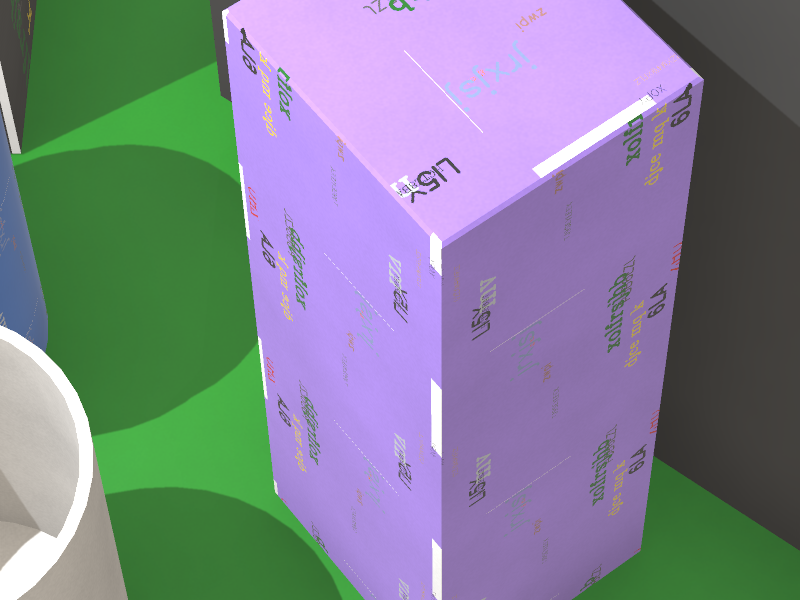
Distance of the box near (x=462, y=279) from the lens in centimetres? Return JSON.
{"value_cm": 52.7}
Which has more distance from the camera: pixel (x=202, y=80) or pixel (x=313, y=176)? Return JSON.
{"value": "pixel (x=202, y=80)"}
Taking 34 centimeters as the threshold, is pixel (x=756, y=286) beyond it from the camera? Return JSON.
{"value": true}
Need to know how much deeper pixel (x=118, y=530) is than pixel (x=589, y=203). Give it in centimetres. Return JSON.
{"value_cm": 17.2}
Find the distance between pixel (x=775, y=574) and the camera. Give it in centimetres. Return JSON.
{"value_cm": 70.2}
Taking depth into account, what's the distance between the box near (x=462, y=279) and pixel (x=756, y=286) in centimetres? Return JSON.
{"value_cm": 12.1}
